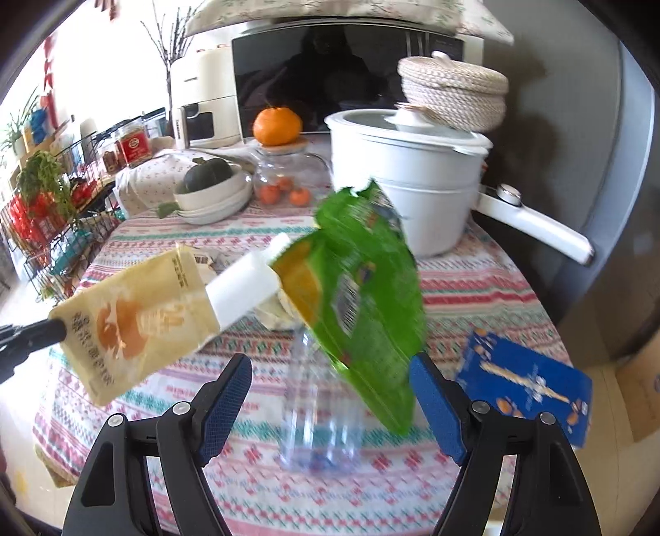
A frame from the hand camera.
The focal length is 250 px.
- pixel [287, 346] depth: 263 mm
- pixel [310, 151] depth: 387 mm
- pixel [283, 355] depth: 256 mm
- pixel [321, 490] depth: 163 mm
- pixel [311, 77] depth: 346 mm
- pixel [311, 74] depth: 341 mm
